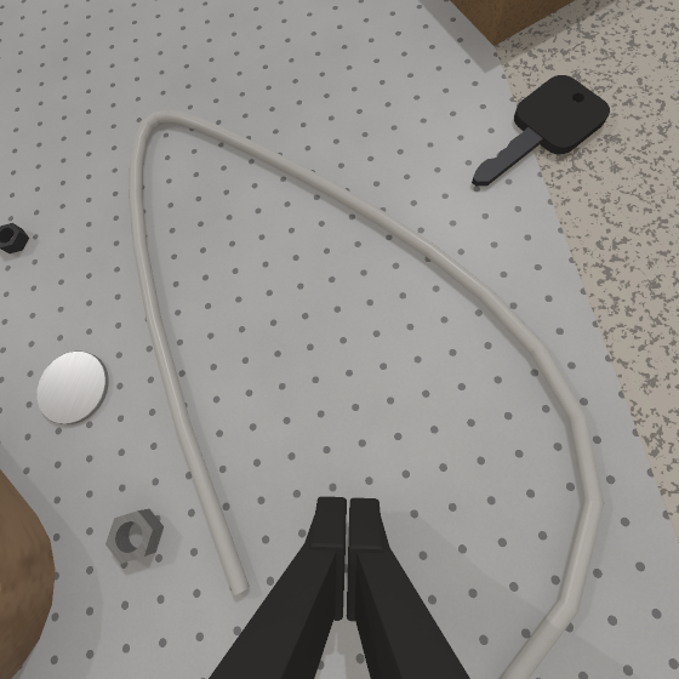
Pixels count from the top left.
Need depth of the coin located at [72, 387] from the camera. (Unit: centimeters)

14.8 cm

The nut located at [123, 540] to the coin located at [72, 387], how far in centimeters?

5.4 cm

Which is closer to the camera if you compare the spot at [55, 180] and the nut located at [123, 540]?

the nut located at [123, 540]

